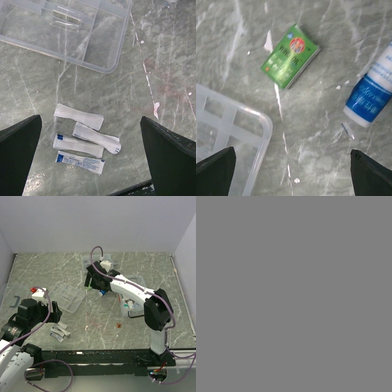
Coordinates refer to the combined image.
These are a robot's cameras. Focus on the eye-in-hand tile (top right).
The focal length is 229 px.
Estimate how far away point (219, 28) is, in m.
0.266
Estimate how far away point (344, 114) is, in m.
0.247
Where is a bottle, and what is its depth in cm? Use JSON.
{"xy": [383, 78], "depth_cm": 19.9}
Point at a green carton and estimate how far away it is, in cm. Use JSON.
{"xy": [289, 55], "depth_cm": 23.1}
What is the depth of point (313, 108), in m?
0.255
